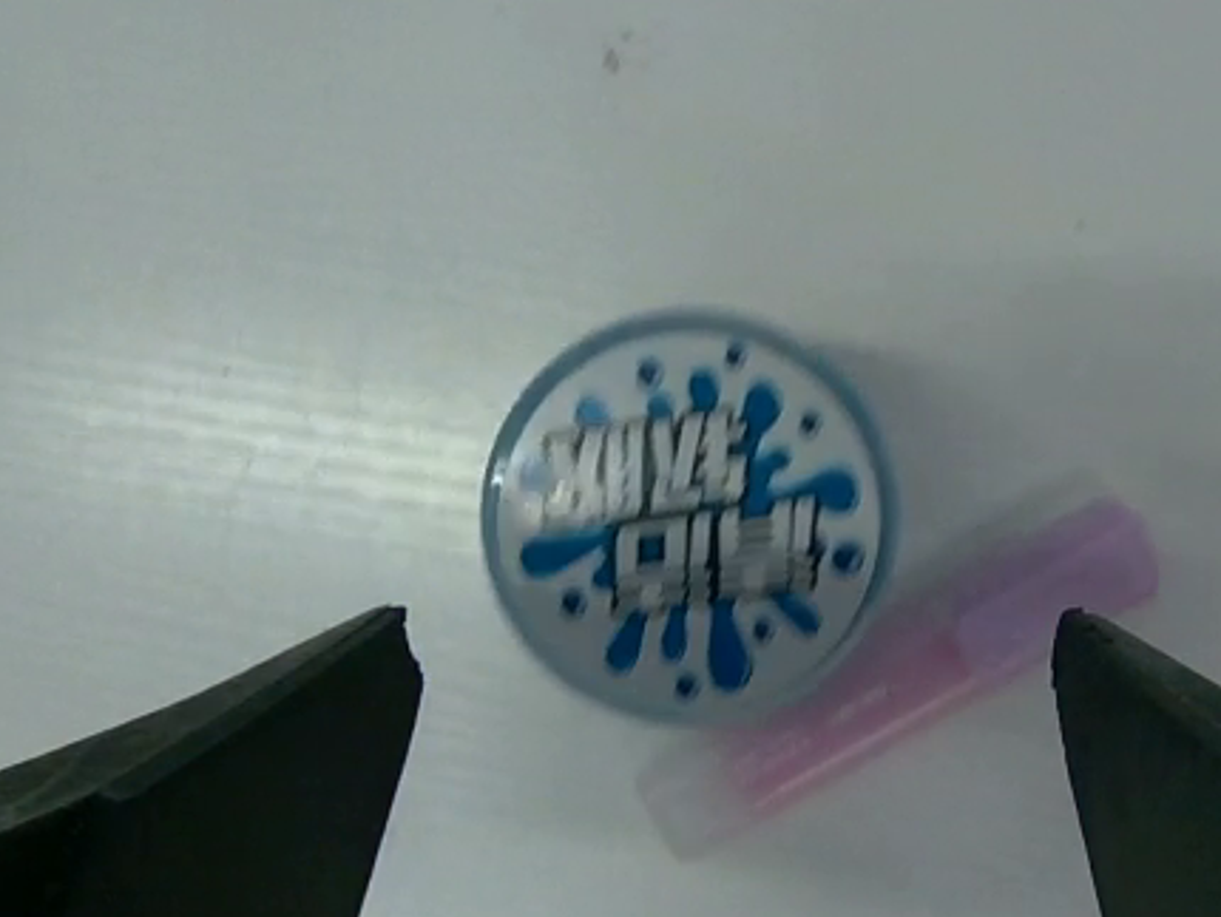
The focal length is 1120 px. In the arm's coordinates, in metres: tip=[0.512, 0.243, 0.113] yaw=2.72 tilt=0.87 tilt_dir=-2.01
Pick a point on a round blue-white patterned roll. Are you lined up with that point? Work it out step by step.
Round blue-white patterned roll: at (688, 495)
Going straight down, the gripper lands at: (735, 618)
Offset right in the image ≈ -0.007 m
Offset up in the image ≈ 0.019 m
Image right, in the arm's axes = (cos(yaw), sin(yaw)) = (cos(2.72), sin(2.72)) = (-0.912, 0.409)
Image up, in the arm's axes = (-sin(yaw), cos(yaw)) = (-0.409, -0.912)
Move = offset right × image right + offset up × image up = -0.007 × (-0.912, 0.409) + 0.019 × (-0.409, -0.912) = (-0.001, -0.020) m
New position = tip + move = (0.512, 0.243) + (-0.001, -0.020) = (0.511, 0.223) m
Distance to move = √((-0.001)² + (-0.020)²) = 0.02002 m
Lined up (within 0.02 m)? 0.02002 ≥ 0.02, so no
